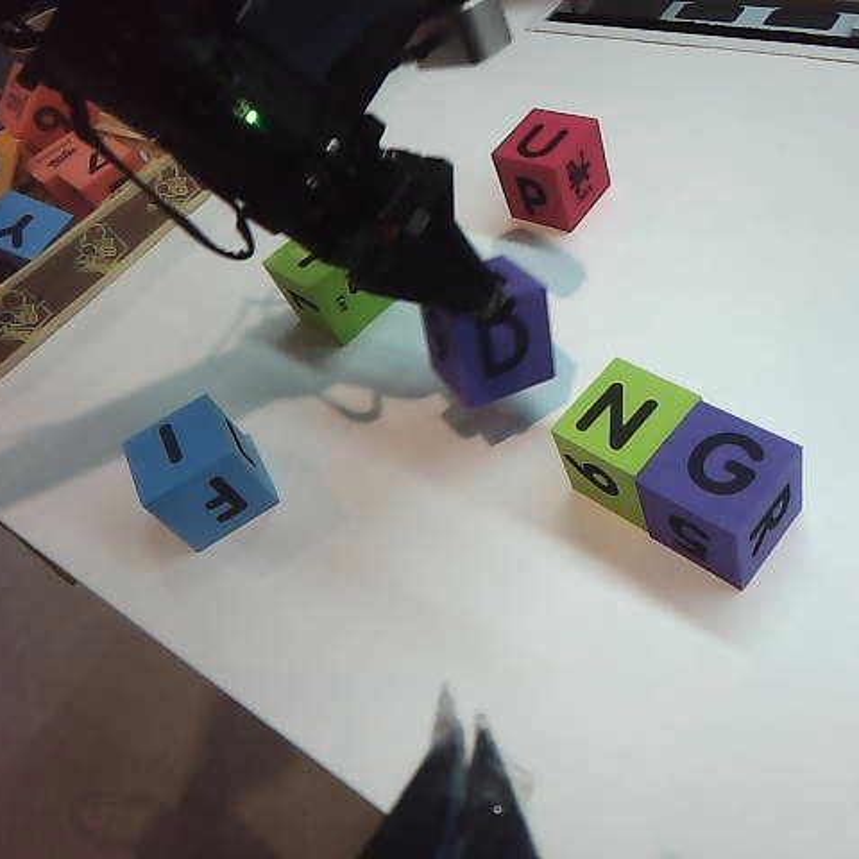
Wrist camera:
Would someone who claims the blue block near 199,473 lies left of the image centre be mistaken? No.
To place a caption next to the blue block near 199,473 outside the gap between the blue block near 199,473 and the gripper, should it sit to the right or left of the blue block near 199,473? Left.
To find the end green block near 629,412 in a copy of this photo rotated 180 degrees, should you look on the left or right? Left.
